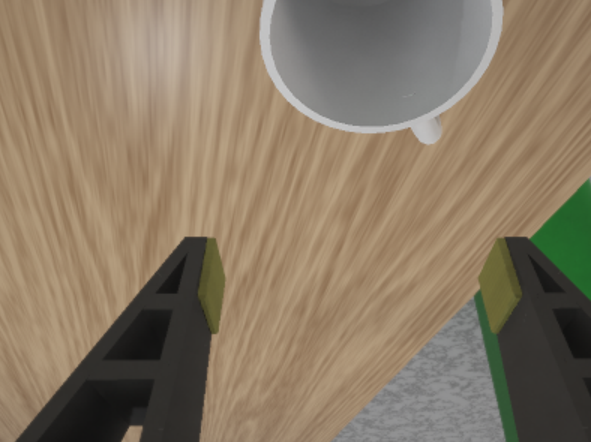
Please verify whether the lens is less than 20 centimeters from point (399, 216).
No.
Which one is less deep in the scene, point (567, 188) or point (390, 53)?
Point (390, 53).
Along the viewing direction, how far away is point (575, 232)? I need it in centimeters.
Around 49.0 centimeters.
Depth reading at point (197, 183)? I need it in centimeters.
Around 33.5 centimeters.
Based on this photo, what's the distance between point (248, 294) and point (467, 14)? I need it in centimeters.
Around 33.2 centimeters.
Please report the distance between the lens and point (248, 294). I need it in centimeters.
Around 45.1 centimeters.
